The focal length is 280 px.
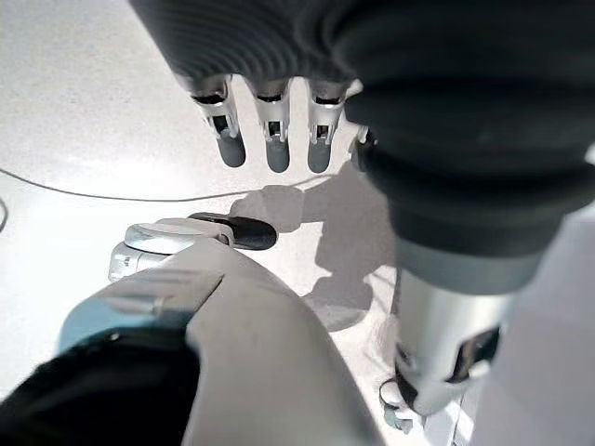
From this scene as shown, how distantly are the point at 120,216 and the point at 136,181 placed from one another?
3.10 inches

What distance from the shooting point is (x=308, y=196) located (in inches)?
26.54

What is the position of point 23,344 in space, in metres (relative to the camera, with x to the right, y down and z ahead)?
(-0.559, 0.203, 0.599)

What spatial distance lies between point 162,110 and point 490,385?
822 millimetres

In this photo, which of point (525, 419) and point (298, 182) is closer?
point (525, 419)

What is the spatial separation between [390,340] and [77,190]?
0.79m

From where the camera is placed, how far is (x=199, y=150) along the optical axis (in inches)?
24.18

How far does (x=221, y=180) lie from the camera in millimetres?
631

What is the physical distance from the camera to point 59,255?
1.916 ft

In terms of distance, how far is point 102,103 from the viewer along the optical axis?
0.56 metres

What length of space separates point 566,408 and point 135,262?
594mm

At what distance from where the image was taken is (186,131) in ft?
1.98

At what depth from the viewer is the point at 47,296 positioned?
0.59 m

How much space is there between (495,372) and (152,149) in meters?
0.78

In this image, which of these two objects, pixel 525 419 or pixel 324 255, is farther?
pixel 324 255

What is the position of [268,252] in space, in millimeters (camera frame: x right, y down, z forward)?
(-58, 13, 684)

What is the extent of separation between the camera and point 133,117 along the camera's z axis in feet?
1.90

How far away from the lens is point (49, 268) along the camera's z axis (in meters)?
0.58

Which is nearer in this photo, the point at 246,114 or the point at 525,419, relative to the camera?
the point at 525,419

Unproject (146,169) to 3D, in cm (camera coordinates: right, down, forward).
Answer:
(-30.3, -16.1, 59.5)

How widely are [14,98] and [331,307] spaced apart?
77.4 cm
